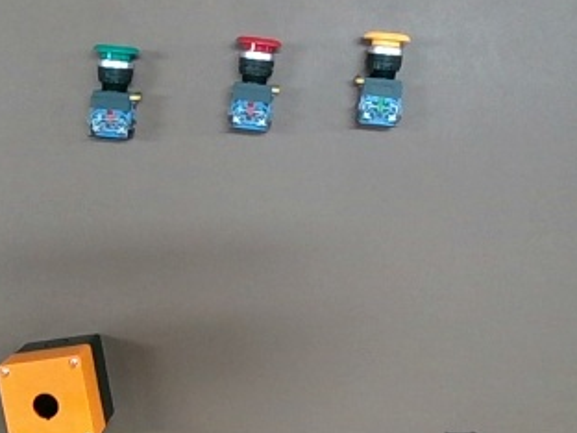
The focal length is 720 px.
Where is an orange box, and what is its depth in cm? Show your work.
Location: (56, 395)
Edge pixels: (2, 407), (106, 389)
Size in the image = √((106 − 2)² + (407 − 389)²) = 106 px
Actual size ≈ 8.5 cm
Distance = focal length × actual size ÷ size in the image = 720 × 8.5 ÷ 106 = 57.7 cm
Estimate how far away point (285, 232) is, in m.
0.63
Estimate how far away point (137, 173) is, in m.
0.63
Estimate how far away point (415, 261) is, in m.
0.63
